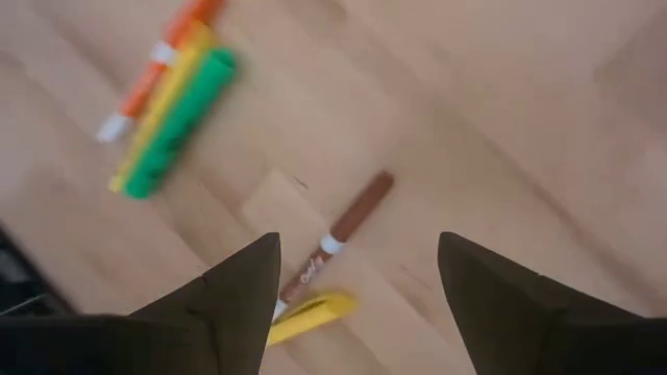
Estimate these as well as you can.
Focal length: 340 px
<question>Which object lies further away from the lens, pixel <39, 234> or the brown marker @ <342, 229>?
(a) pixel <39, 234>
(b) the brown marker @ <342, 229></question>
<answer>a</answer>
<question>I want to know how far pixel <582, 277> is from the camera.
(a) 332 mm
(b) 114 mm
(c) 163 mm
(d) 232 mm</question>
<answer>c</answer>
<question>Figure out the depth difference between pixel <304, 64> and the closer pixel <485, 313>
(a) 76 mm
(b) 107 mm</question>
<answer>b</answer>
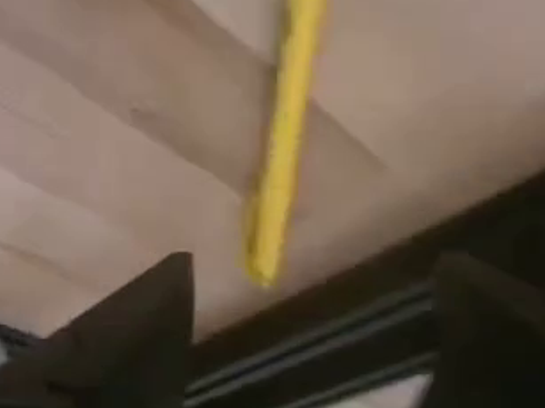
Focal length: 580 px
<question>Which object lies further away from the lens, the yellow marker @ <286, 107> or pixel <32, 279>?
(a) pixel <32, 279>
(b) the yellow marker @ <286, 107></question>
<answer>a</answer>
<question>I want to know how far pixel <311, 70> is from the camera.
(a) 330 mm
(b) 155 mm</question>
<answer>b</answer>
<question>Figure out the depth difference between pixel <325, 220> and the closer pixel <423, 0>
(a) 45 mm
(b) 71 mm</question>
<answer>b</answer>
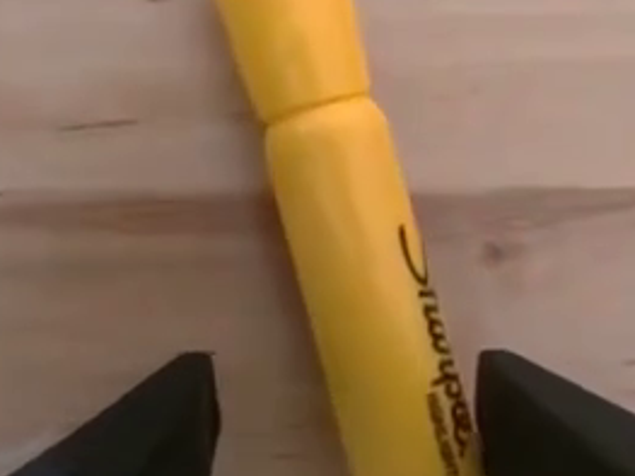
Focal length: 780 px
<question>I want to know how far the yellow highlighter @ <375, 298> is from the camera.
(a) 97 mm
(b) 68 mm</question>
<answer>a</answer>
